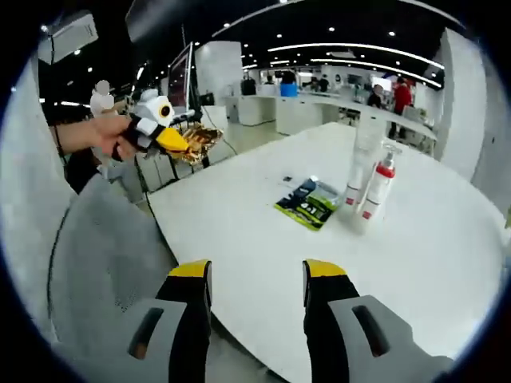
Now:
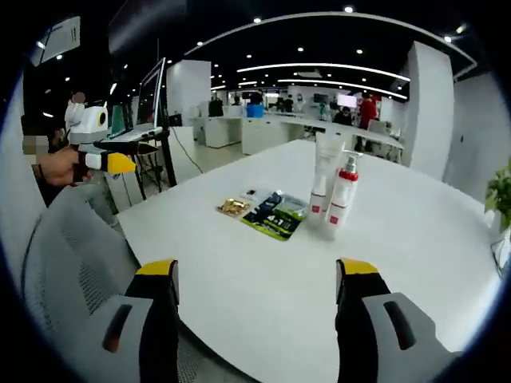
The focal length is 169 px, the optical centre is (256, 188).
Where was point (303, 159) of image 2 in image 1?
[338, 144]
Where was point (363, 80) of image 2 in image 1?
[397, 63]
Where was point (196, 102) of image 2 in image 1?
[228, 81]
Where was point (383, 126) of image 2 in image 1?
[418, 113]
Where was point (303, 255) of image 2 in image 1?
[333, 248]
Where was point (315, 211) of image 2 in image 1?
[349, 203]
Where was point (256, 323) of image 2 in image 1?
[280, 312]
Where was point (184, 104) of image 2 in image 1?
[216, 83]
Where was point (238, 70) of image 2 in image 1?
[269, 49]
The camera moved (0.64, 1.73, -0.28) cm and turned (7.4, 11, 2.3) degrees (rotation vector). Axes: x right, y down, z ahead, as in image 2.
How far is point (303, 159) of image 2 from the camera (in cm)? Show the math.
Same point in image 1: (338, 144)
Lens distortion: too large to triangulate
Depth by eye ~ 73.9 cm
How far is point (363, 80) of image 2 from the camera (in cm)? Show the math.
Same point in image 1: (397, 63)
Lens distortion: too large to triangulate
Depth by eye ~ 408.6 cm
